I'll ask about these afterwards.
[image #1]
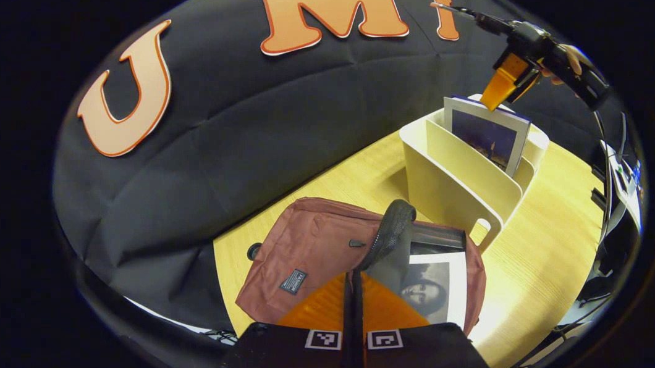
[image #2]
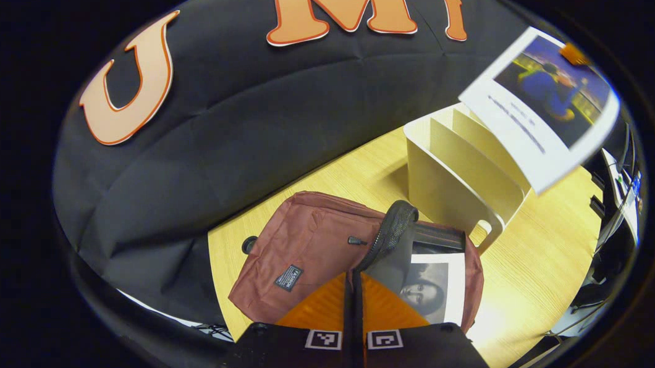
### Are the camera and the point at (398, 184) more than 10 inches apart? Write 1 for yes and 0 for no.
1

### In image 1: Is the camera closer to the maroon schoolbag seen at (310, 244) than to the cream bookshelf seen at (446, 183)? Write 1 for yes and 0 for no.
0

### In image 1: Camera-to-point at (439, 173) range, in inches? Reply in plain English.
About 10.9 inches from the camera.

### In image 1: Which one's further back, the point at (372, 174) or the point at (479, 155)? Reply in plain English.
The point at (372, 174) is the more distant one.

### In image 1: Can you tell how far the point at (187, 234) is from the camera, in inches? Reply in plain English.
About 17.2 inches.

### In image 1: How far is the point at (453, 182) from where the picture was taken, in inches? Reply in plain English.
Depth: 10.0 inches.

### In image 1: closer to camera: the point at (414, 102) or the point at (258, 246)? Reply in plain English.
I'd say the point at (258, 246).

